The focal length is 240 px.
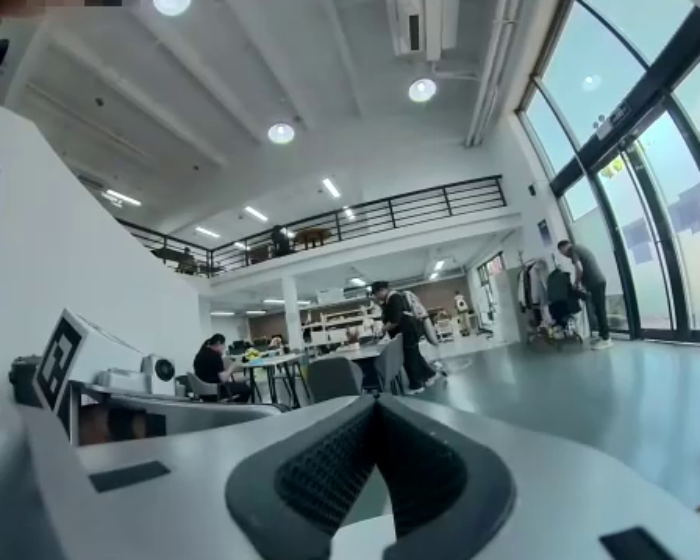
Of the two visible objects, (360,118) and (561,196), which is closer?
(561,196)

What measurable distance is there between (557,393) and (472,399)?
34.99 inches

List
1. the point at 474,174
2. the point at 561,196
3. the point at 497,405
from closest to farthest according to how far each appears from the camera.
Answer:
the point at 497,405 → the point at 561,196 → the point at 474,174

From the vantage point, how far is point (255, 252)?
234.67 inches

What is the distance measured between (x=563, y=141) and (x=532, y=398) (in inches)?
147.12

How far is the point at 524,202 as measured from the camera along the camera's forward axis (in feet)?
12.29

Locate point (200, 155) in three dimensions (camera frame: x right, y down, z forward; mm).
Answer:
(-4095, -3323, 5521)

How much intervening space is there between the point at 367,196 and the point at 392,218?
884 millimetres

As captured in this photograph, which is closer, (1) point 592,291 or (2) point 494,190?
(1) point 592,291

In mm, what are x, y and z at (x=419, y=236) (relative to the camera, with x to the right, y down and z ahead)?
(1384, -867, 4554)

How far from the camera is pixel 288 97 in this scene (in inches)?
175.23

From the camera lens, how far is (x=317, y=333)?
17.037 feet

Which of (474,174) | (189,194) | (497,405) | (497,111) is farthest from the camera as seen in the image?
(189,194)

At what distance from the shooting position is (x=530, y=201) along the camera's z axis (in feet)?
11.54

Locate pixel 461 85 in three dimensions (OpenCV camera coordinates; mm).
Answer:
(2357, -4335, 3990)

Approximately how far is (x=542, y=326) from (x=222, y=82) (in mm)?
7962

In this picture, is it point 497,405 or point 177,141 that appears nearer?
point 497,405

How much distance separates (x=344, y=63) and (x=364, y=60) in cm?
43.3

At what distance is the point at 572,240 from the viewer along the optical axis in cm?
285.9

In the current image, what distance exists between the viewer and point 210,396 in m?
2.29

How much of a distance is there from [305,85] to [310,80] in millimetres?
150

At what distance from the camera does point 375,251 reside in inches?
187.20

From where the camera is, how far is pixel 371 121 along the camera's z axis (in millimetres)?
5203
